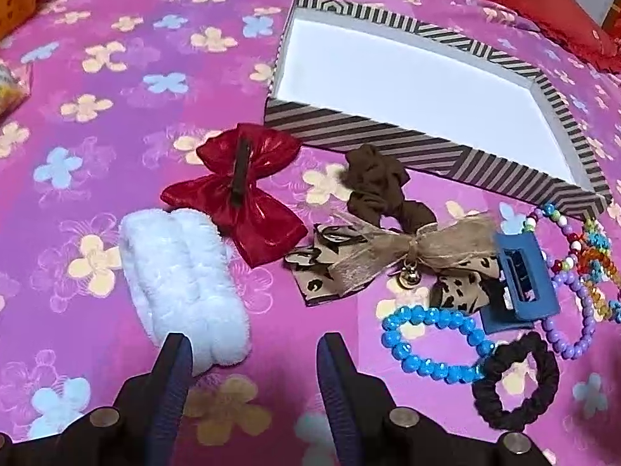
[request] If you crop this photo a little at a time from the bottom edge, which of the white scrunchie at [175, 257] or the red bow hair clip gets cut off first?
[reply] The white scrunchie
[request] If a person described the red bow hair clip as being to the left of the brown scrunchie at [375, 177] here, did they get it right?
[reply] Yes
[request] After a 90-degree clockwise rotation of the image, is the red bow hair clip positioned above or below the brown scrunchie at [375, 177]?
[reply] Above
[request] Trimming one side off the image so that the white scrunchie at [175, 257] stays in, which side goes, the right or left?
[reply] Right
